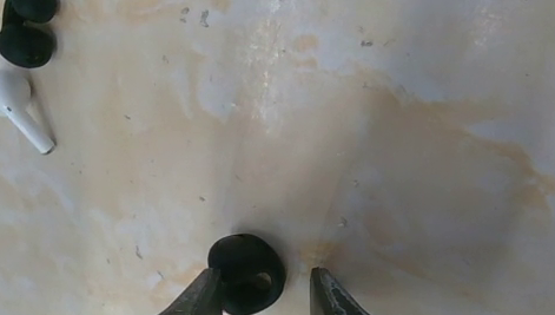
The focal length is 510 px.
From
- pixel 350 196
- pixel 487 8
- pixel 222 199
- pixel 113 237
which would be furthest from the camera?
pixel 113 237

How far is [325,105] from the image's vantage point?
0.134 meters

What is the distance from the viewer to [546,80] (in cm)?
10.8

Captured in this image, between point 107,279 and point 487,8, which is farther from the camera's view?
point 107,279

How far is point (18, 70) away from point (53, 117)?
2.1cm

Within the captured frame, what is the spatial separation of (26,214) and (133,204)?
0.210 ft

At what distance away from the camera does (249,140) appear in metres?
0.148

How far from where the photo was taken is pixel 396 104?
0.125 metres

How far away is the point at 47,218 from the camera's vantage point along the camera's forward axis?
0.205 metres

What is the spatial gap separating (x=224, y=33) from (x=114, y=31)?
0.040 meters

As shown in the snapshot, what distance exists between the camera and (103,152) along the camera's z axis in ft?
0.585

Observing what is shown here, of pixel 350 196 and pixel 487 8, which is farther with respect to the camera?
pixel 350 196

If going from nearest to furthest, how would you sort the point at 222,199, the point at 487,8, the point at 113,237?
the point at 487,8, the point at 222,199, the point at 113,237

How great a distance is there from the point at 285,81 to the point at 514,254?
0.072m

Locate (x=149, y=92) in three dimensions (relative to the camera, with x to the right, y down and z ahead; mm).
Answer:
(-40, -20, 161)

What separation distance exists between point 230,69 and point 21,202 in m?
0.123

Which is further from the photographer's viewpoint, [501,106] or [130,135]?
[130,135]

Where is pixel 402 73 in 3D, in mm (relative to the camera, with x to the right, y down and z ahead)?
(29, -19, 122)

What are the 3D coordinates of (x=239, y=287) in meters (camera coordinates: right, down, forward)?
(-0.012, 0.040, 0.153)

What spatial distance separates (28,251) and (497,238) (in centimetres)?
19.0

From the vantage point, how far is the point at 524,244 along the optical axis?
4.67 inches

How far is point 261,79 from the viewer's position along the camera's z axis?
0.141 meters

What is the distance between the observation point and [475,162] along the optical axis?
119mm
